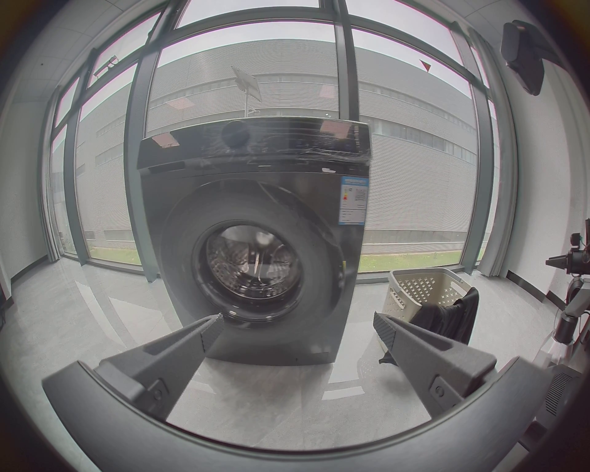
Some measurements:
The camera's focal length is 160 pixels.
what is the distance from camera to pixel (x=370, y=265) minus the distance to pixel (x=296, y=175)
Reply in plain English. Pixel (x=370, y=265) sits deeper in the scene than pixel (x=296, y=175), by 835 mm.
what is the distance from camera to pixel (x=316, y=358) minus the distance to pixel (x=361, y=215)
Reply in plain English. Pixel (x=316, y=358) sits deeper in the scene than pixel (x=361, y=215), by 167 mm.
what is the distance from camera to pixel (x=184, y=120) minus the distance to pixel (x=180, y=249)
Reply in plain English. Pixel (x=184, y=120) sits deeper in the scene than pixel (x=180, y=249), by 447 mm.
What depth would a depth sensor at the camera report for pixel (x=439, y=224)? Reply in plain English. Pixel (x=439, y=224) sits 1065 mm from the camera.
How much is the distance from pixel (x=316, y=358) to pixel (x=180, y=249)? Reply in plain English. A straight line from pixel (x=316, y=358) to pixel (x=180, y=249) would be 595 mm long.
